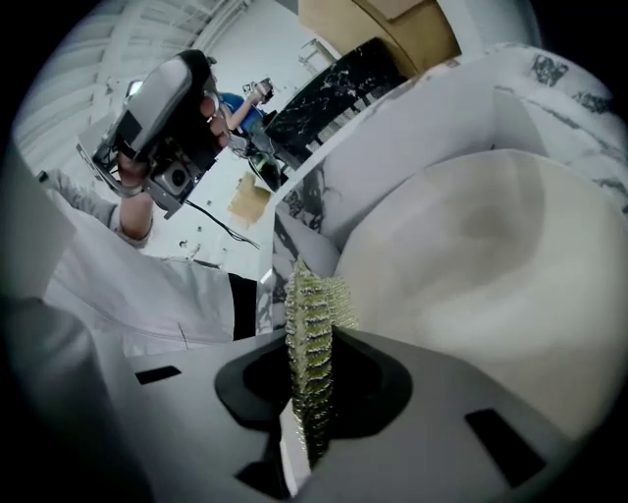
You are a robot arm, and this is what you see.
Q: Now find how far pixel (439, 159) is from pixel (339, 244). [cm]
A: 19.1 centimetres
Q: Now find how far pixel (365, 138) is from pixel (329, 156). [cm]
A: 4.4 centimetres
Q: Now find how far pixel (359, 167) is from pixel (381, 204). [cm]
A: 5.4 centimetres
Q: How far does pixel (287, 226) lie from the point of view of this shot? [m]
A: 0.173 metres
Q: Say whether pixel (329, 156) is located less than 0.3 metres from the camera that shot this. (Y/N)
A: Y
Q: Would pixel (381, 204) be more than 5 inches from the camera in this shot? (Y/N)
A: Y
